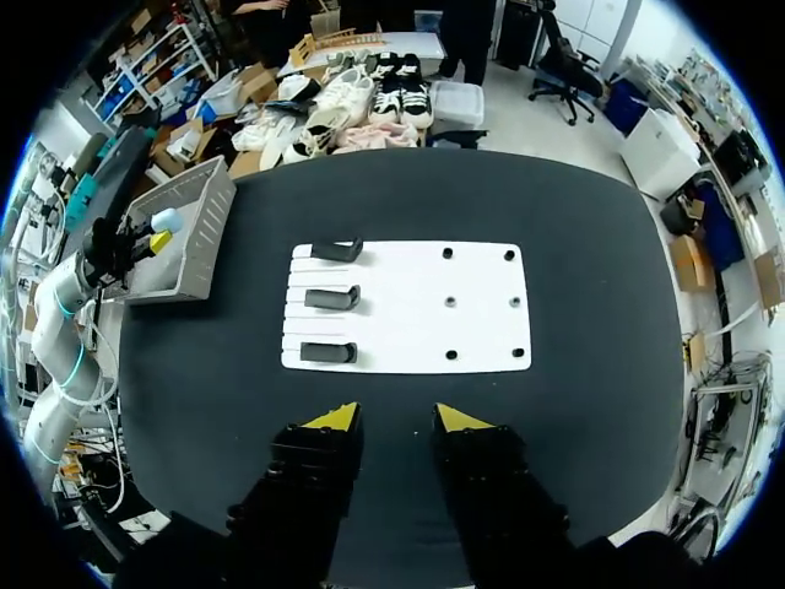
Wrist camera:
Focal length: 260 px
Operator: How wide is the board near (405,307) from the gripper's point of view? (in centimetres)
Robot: 16.0 centimetres
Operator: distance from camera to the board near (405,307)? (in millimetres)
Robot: 297 millimetres
